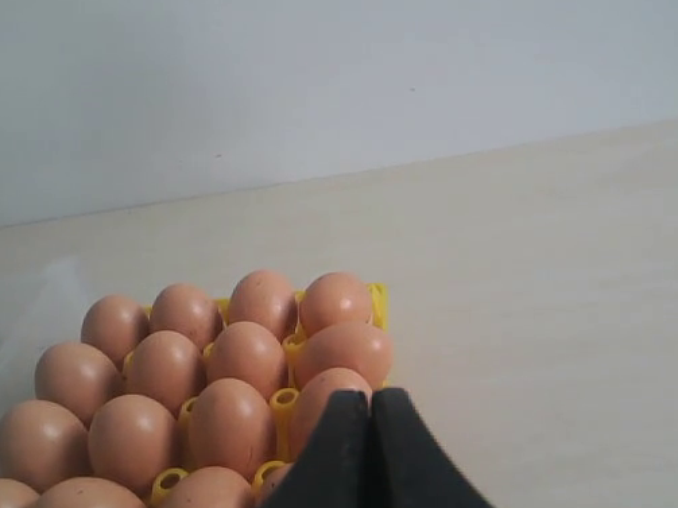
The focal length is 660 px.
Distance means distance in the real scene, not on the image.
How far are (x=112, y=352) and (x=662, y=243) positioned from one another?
1.312 feet

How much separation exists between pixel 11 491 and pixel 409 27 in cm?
49.8

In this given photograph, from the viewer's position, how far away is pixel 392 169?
0.702 metres

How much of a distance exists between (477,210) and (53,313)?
1.159 ft

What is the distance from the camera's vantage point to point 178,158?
69.0 centimetres

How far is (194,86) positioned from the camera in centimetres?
64.8

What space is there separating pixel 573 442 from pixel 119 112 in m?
0.517

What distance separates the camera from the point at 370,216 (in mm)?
615

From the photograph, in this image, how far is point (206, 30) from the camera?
61.9 cm

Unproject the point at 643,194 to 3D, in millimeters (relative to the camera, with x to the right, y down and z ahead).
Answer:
(264, -51, 571)

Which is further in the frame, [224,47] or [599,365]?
[224,47]

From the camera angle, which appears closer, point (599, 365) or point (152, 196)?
point (599, 365)

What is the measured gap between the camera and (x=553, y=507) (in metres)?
0.321

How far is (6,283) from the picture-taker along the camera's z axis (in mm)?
469

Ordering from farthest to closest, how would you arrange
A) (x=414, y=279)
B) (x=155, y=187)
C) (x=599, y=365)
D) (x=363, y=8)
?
1. (x=155, y=187)
2. (x=363, y=8)
3. (x=414, y=279)
4. (x=599, y=365)

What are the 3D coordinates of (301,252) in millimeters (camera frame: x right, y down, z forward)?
(-33, -1, 574)

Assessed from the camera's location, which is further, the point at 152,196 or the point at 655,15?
the point at 152,196

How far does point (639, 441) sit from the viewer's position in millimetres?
346

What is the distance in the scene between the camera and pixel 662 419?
35.6 centimetres

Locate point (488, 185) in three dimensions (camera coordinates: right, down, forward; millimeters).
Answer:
(144, -66, 634)

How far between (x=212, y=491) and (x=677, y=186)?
0.481 metres

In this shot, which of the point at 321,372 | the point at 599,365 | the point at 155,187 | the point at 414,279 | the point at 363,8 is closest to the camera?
the point at 321,372

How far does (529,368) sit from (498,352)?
0.96 inches
